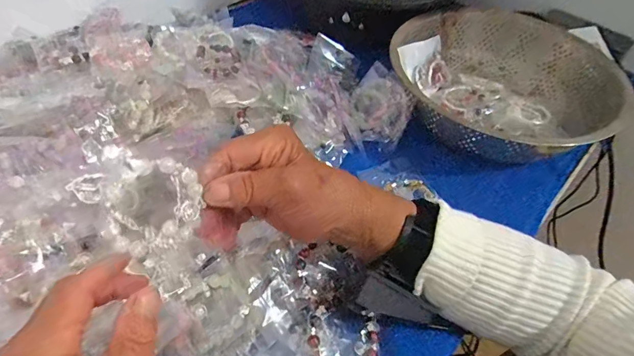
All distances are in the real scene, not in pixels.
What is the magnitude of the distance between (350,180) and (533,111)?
1.046 feet

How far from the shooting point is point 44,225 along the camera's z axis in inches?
12.53

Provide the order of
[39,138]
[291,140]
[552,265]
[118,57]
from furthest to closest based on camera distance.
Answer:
[118,57] > [39,138] > [552,265] > [291,140]

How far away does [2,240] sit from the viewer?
30.4cm

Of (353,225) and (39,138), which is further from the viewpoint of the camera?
(39,138)

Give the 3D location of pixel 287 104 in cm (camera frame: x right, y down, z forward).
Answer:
(-3.4, -8.5, 44.8)

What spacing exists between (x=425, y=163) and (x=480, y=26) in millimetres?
244

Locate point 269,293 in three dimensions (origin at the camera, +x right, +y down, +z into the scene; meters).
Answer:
(-0.038, 0.092, 0.313)

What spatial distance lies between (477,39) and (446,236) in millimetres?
388

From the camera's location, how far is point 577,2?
2.304ft

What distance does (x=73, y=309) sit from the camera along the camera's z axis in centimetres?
21.3

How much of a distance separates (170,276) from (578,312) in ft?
1.019

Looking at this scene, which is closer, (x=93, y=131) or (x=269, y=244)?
(x=269, y=244)

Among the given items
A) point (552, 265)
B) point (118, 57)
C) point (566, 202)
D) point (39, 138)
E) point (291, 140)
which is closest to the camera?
point (291, 140)

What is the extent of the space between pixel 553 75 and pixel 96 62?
1.903 feet

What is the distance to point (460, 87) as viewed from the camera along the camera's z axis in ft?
1.702

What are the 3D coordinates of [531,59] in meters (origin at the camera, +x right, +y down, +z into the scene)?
(0.308, -0.170, 0.560)

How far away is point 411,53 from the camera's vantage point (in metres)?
0.506

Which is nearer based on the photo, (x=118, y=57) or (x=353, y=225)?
(x=353, y=225)

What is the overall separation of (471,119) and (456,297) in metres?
0.254

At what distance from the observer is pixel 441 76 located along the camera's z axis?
0.540 meters

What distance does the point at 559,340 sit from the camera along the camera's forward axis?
0.295 metres

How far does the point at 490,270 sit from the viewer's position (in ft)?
0.976
